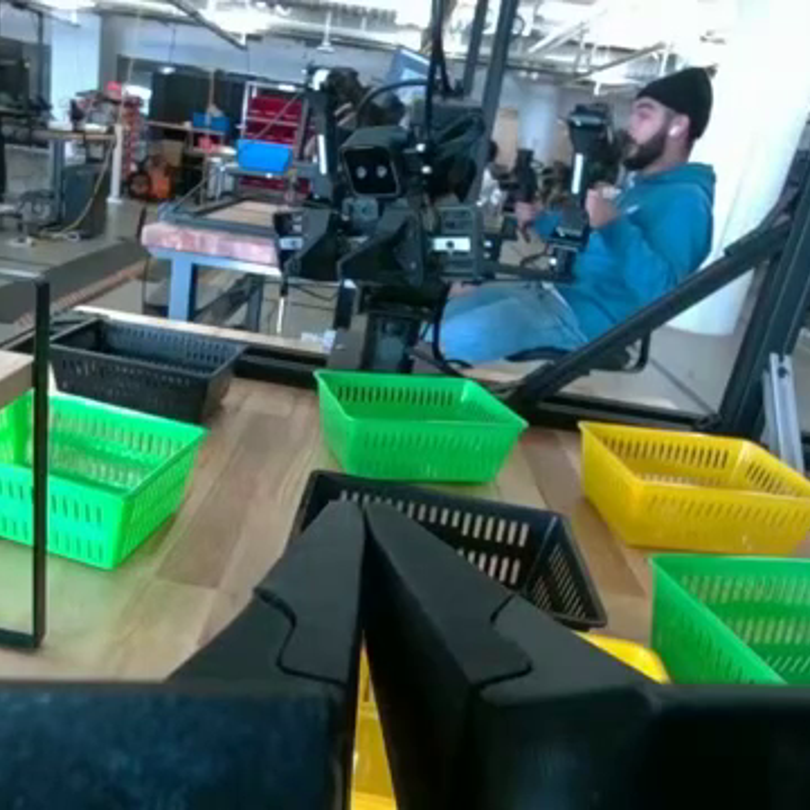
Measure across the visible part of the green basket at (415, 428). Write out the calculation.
Real span ≈ 16.2 cm
Opposite edges: (322, 423), (520, 433)
Span in the image = √((520 - 322)² + (433 - 423)²) = 198 px
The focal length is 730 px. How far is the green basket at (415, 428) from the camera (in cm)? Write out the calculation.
Depth = focal length × real span / span in the image = 730 × 16.2 / 198 = 59.7 cm
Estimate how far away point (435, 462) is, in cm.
59.1
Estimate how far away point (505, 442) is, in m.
0.597
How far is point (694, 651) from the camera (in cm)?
35.9
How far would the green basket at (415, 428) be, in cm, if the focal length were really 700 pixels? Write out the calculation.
Depth = focal length × real span / span in the image = 700 × 16.2 / 198 = 57.3 cm
